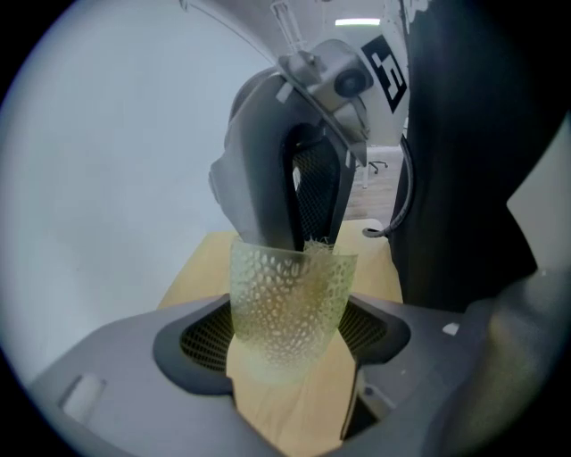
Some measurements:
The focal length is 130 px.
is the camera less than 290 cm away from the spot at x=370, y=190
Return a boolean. true
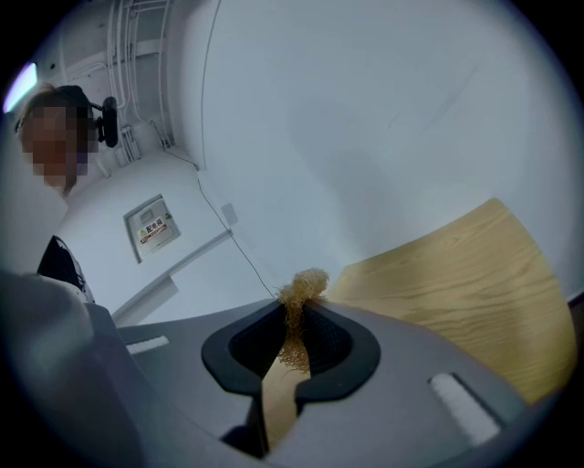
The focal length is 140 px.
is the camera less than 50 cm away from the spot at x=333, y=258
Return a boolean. false
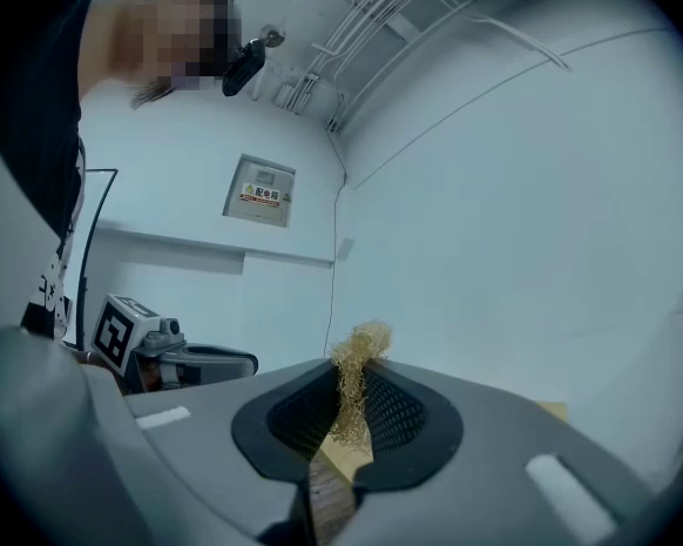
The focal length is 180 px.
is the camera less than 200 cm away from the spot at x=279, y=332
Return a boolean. true
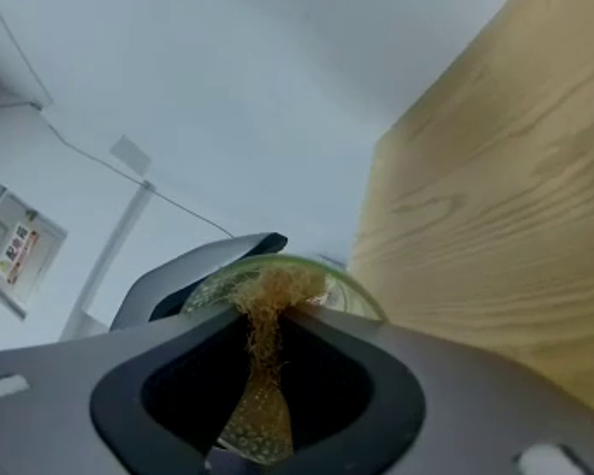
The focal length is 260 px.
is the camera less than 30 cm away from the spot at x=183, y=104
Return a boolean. false
